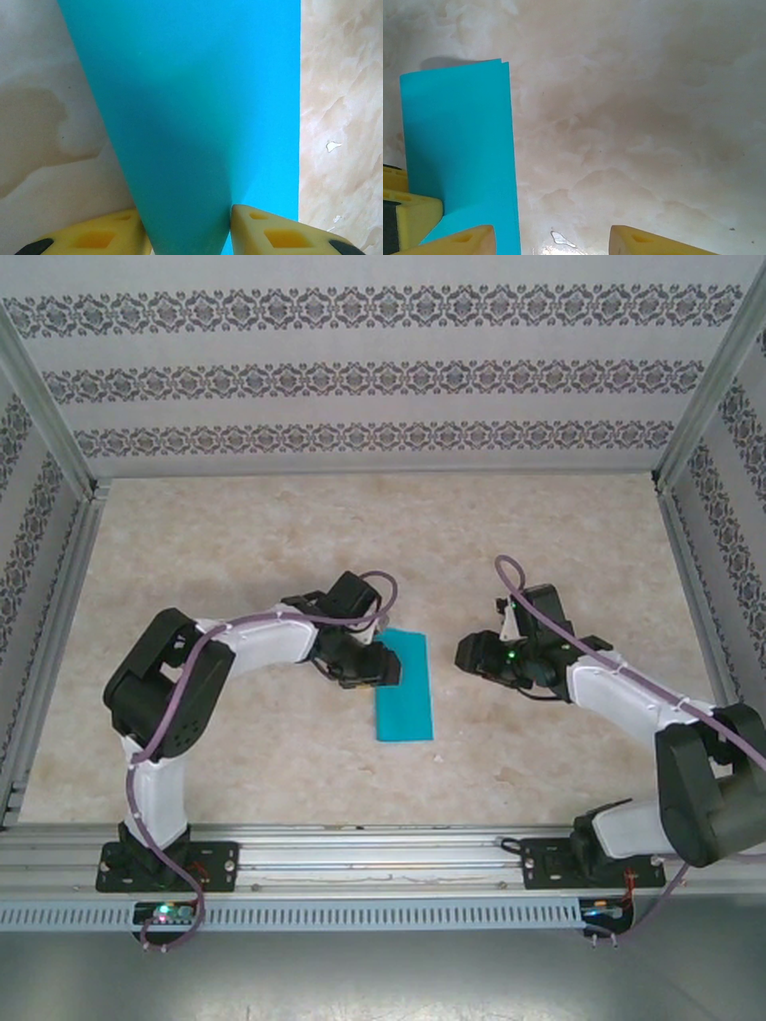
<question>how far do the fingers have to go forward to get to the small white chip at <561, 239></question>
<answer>4.8 centimeters from the fingertips.</answer>
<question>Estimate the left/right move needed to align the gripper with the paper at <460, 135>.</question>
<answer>Should be 6.6 centimeters left.</answer>
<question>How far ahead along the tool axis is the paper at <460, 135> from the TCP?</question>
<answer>Approximately 10.5 centimeters.</answer>
